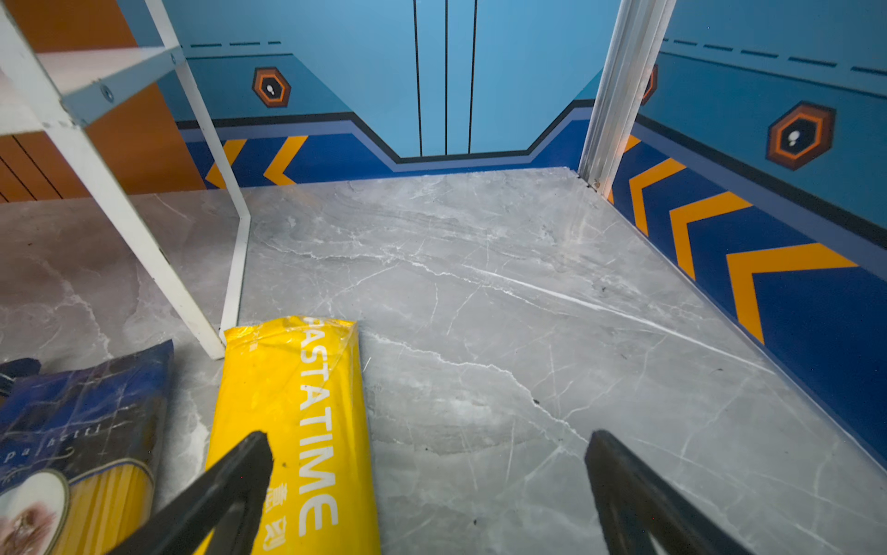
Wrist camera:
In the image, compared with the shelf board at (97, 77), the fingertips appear lower.
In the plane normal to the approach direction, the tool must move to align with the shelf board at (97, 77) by 16.6 cm to the left and 9.7 cm up.
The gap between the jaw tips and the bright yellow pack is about 11.1 cm.
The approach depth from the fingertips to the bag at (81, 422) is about 5.4 cm.
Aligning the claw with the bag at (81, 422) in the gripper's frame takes 18.7 cm to the left and 5.7 cm down.
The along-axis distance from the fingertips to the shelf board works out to 12.0 cm.
